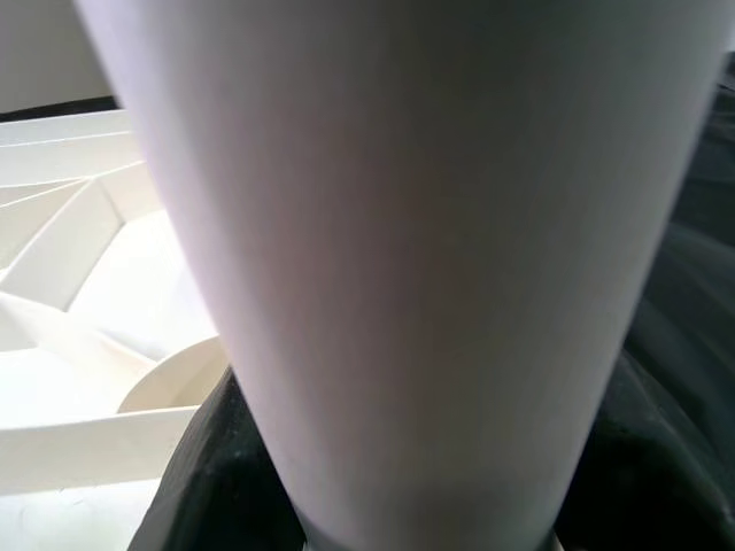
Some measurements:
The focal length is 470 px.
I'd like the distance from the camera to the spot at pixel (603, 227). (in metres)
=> 0.049 metres
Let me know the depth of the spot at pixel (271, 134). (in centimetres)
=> 4.2 centimetres
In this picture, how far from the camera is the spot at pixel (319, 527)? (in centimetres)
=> 6.3 centimetres
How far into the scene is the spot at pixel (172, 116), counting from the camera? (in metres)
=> 0.045 metres
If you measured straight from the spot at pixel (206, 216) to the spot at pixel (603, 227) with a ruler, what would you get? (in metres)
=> 0.042 metres
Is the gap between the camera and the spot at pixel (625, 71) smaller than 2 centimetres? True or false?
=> False
